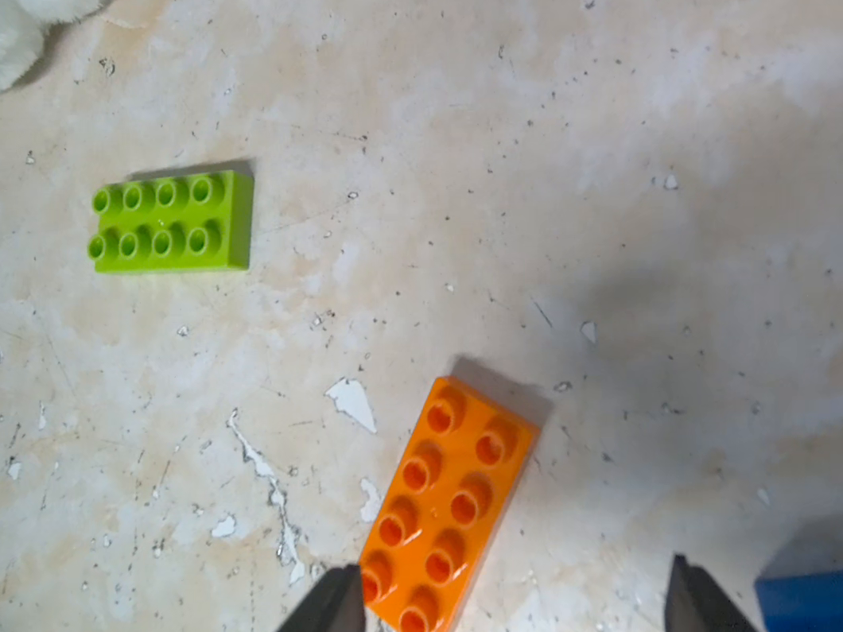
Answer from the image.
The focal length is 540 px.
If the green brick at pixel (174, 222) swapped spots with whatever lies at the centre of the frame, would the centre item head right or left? Left
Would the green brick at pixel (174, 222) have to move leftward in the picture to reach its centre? No
